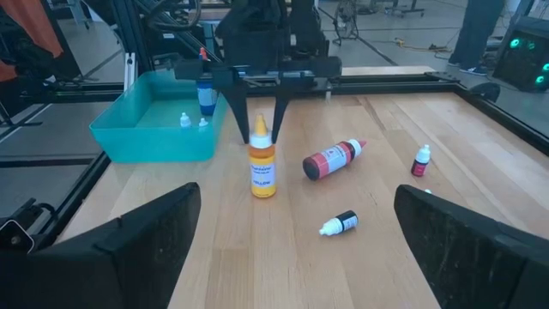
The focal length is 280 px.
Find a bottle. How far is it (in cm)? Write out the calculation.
Position in the image: (328, 160)
Endpoints: (331, 148), (340, 167)
Size in pixels = sqrt((340 - 331)^2 + (167 - 148)^2) = 21 px
Physical size: about 3.2 cm
Distance = focal length * physical size / size in pixels = 280 * 3.2 / 21 = 42.7 cm
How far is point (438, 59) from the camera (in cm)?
334.7
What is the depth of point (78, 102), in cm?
63.7
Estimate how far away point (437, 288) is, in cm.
8.3
